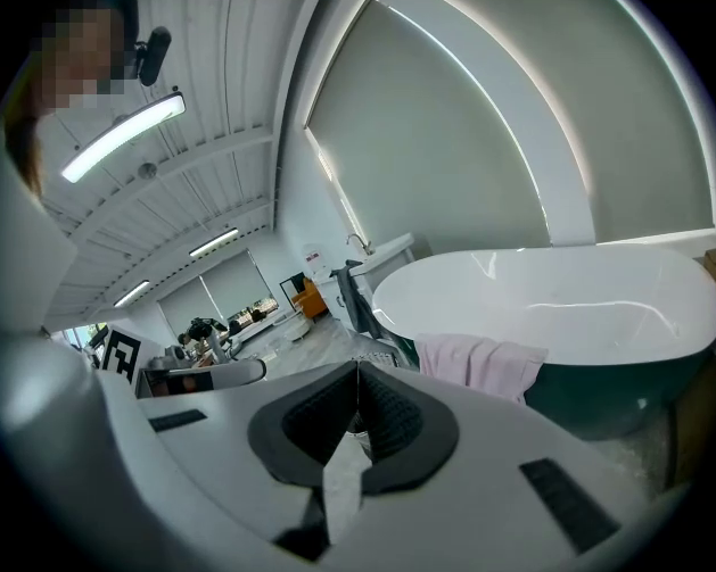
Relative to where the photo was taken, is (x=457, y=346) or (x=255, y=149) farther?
(x=255, y=149)

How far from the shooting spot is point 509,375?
27.4 centimetres

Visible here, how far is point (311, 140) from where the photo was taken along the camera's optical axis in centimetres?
159.5

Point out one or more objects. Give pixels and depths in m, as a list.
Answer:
- cloth [479, 364]: 0.318 m

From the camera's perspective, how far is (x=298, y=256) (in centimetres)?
418.8

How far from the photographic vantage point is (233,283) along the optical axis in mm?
4398

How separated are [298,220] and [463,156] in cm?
273.6

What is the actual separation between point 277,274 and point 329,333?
330.6 centimetres

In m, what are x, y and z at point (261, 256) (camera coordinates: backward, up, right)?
(-4.656, 0.861, -2.854)

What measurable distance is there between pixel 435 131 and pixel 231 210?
3873mm

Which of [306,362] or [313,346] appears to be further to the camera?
[313,346]

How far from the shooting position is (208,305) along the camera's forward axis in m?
4.022

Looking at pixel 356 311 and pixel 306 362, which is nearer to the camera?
pixel 356 311

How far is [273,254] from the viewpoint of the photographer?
4808mm

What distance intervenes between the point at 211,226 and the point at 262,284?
91.18 inches

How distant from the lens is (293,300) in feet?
14.673

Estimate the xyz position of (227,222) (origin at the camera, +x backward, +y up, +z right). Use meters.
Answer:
(-2.975, 1.318, -2.747)

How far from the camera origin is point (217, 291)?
13.663 ft
